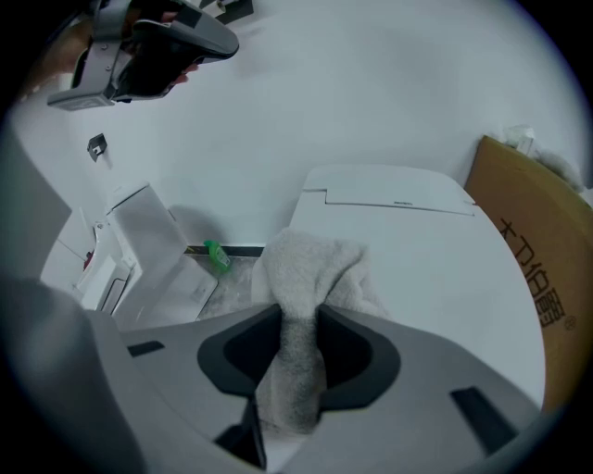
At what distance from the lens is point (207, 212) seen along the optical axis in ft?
2.084

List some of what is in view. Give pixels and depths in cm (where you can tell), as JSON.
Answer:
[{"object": "lid", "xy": [435, 269]}, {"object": "cloth", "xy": [305, 277], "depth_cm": 10.7}]

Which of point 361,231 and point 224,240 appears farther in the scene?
point 224,240

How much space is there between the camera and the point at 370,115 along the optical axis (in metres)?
0.296

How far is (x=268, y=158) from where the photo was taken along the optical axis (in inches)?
17.06

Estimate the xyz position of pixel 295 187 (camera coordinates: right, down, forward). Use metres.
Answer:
(-0.017, -0.184, 0.495)

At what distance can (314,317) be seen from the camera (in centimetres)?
9.6

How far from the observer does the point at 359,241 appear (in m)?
0.167

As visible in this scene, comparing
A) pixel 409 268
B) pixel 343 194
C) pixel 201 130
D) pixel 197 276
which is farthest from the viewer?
pixel 197 276

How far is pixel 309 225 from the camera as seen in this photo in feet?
0.658

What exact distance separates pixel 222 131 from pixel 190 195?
1.237 feet

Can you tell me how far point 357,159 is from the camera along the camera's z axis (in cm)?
39.6

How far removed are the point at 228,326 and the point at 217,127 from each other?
57.7 centimetres

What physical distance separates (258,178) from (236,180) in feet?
0.312

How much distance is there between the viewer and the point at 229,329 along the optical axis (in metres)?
0.061

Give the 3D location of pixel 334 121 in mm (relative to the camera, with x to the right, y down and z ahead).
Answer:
(99, -337, 330)

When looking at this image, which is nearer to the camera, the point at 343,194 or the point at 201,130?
the point at 343,194

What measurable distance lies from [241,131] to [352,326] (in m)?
0.550
